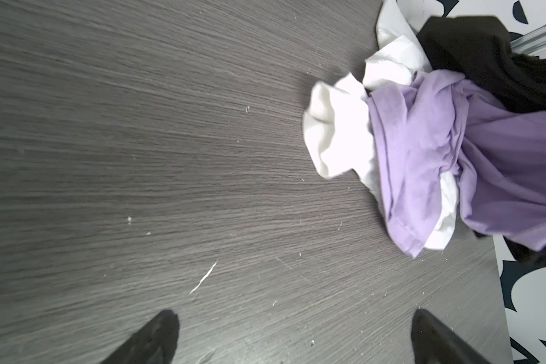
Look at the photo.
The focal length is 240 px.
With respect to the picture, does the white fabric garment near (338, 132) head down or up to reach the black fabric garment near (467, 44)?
up
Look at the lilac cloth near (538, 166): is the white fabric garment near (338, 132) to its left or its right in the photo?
left
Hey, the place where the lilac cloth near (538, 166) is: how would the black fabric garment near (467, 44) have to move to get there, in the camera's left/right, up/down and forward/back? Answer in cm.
8.7 centimetres to the right, then 15.2 centimetres down, then 0.8 centimetres back
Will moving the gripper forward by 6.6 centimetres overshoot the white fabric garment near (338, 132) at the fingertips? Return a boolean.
false
